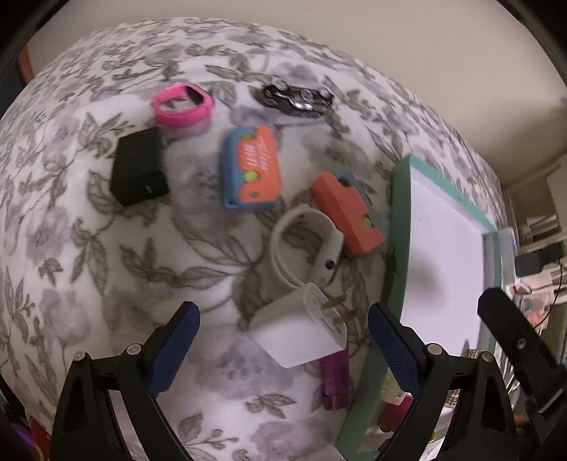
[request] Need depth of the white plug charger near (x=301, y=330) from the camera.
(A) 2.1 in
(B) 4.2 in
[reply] (B)
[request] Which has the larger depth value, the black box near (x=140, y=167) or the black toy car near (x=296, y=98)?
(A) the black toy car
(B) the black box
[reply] (A)
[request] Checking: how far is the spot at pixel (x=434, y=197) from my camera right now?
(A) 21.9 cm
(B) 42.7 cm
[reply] (A)
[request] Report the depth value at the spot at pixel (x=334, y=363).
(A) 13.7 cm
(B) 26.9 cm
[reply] (A)
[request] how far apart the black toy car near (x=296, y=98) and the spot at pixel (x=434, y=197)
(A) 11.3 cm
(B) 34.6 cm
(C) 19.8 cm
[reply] (C)
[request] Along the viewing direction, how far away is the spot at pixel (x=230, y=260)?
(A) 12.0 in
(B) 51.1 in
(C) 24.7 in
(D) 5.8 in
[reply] (D)
